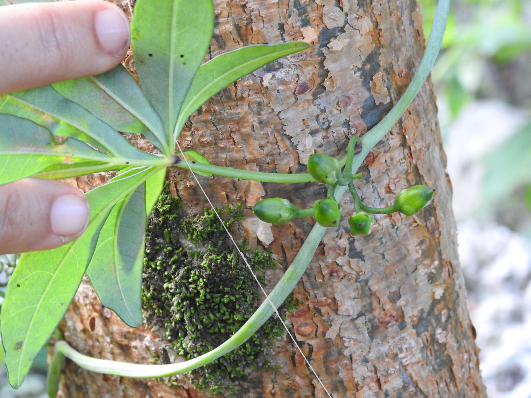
(1) How far into the scene is the green leaf @ <73, 121>, counting from the camera (metres)? No need to be exact.
Solution: 0.15 metres
(2) How far into the scene is the cluster of flower buds, counting from the camera (metres)? No need to be exact.
Solution: 0.15 metres
(3) How far into the scene is the green fruit capsule @ <275, 211>, counting from the camera (metres)? No need to be exact.
Solution: 0.16 metres
(4) How far into the scene is pixel <408, 70>, counting from the camera (metres)? No need to be exact.
Solution: 0.19 metres
(5) How far into the scene is pixel <61, 42>, counting from the camera (metres)? No need to be exact.
Solution: 0.15 metres
